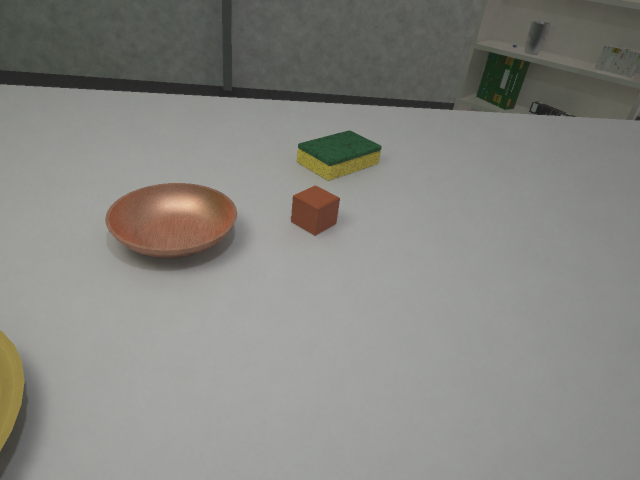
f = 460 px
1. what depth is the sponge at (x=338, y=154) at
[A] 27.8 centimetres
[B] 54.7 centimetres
[B]
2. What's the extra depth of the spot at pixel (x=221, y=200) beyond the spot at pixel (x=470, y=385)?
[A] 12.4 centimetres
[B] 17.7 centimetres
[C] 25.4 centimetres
[A]
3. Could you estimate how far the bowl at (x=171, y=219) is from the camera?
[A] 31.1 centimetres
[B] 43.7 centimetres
[B]
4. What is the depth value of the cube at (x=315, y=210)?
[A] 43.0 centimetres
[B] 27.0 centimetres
[A]
